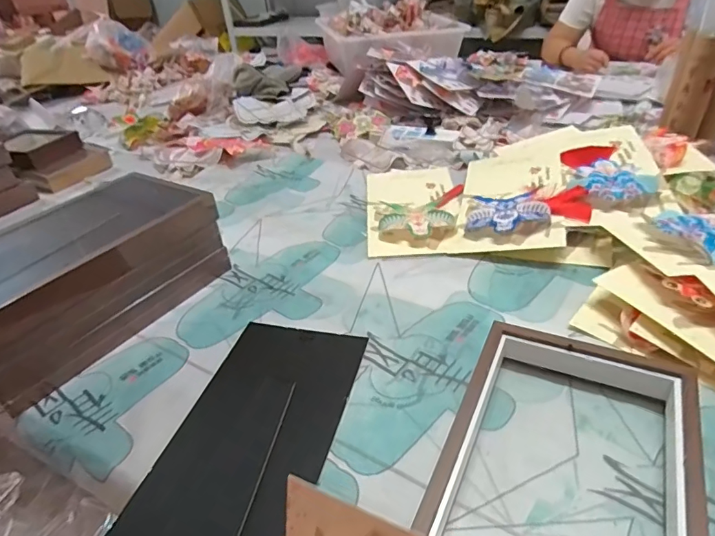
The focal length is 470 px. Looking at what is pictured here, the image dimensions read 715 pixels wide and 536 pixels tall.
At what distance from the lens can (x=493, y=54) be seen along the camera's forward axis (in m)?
1.506

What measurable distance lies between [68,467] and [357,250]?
1.599ft

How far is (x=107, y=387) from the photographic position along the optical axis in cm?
58.6

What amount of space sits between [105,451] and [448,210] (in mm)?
649

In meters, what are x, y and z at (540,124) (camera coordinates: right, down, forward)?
(0.452, -0.353, 1.162)

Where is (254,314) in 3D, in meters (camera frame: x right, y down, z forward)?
(-0.149, 0.067, 0.682)

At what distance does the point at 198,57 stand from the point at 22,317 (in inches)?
73.23

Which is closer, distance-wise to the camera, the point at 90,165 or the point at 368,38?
the point at 90,165

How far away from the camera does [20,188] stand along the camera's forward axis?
1086mm

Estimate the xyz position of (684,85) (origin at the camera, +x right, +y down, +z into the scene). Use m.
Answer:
(0.653, -0.364, 0.940)

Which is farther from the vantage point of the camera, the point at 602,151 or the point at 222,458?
the point at 602,151

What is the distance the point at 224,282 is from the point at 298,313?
0.154m

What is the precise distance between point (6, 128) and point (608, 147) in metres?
1.621

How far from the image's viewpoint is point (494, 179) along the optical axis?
2.995ft

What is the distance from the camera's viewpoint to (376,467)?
0.466 m

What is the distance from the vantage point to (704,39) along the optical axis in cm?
88.7

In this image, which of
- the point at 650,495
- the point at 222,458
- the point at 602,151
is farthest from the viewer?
the point at 602,151

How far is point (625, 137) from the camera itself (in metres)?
0.906

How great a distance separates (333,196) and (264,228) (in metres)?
0.169

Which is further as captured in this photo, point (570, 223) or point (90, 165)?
point (90, 165)

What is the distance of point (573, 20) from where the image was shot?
1.732 metres

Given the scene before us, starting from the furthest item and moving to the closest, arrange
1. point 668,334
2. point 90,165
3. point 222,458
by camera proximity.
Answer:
point 90,165 → point 668,334 → point 222,458

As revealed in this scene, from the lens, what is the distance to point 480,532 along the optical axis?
40.2cm
